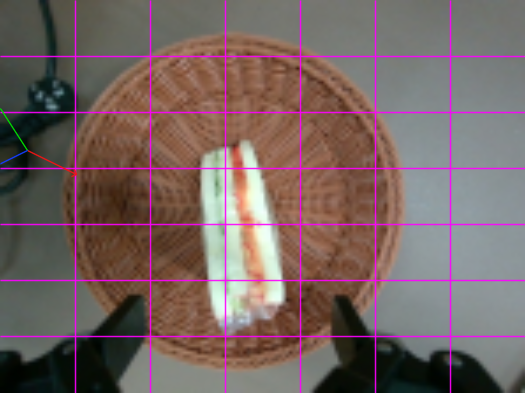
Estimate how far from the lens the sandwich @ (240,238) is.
The depth of the sandwich @ (240,238) is 23.2 cm.
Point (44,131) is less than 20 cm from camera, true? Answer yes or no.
No
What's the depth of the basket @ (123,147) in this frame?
Seen from the camera, the basket @ (123,147) lies at a depth of 29.0 cm.
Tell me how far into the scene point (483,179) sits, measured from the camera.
From the look of it, point (483,179) is 33.0 cm from the camera.
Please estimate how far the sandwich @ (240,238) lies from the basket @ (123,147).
Between the sandwich @ (240,238) and the basket @ (123,147), the distance is 14.7 cm.
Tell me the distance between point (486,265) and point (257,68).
The distance of point (486,265) from point (257,68) is about 31.5 cm.
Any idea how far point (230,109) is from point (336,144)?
A straight line from point (230,109) to point (336,144) would be 10.6 cm long.
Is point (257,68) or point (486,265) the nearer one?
Of point (257,68) and point (486,265), nearest the camera position is point (257,68).
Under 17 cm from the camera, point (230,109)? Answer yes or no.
No
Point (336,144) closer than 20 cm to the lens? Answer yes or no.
No
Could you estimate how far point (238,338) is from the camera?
Point (238,338) appears at a camera distance of 30.5 cm.
